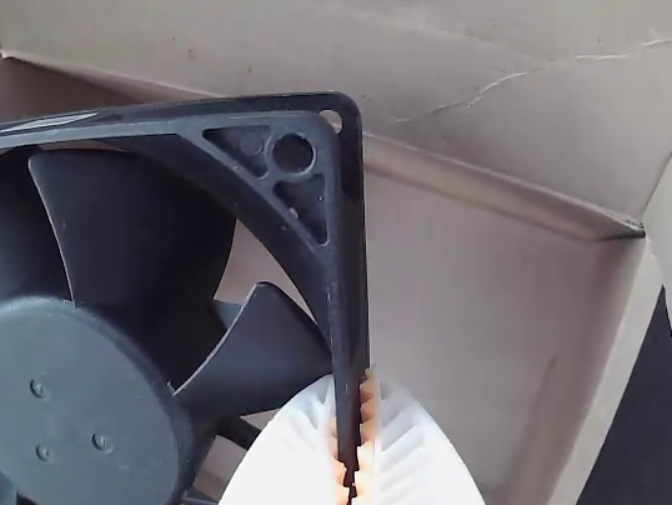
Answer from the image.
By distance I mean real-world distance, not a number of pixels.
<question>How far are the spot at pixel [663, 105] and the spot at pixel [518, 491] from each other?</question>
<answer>12.1 centimeters</answer>
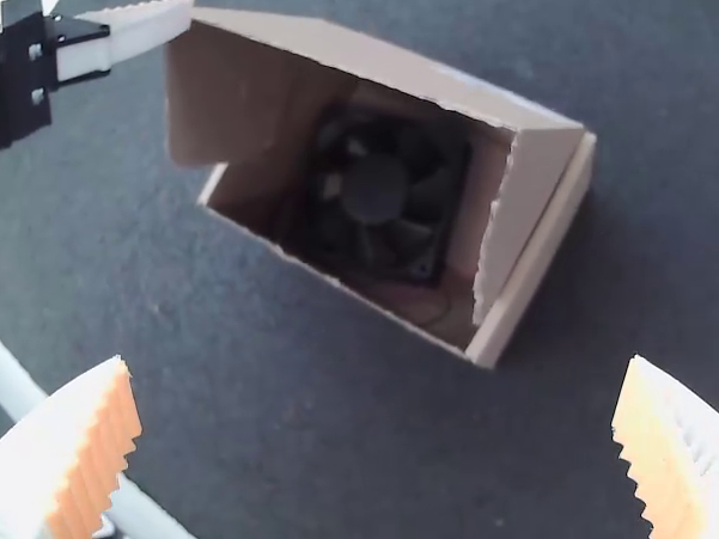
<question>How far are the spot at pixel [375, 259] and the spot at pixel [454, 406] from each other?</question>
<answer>9.9 centimeters</answer>
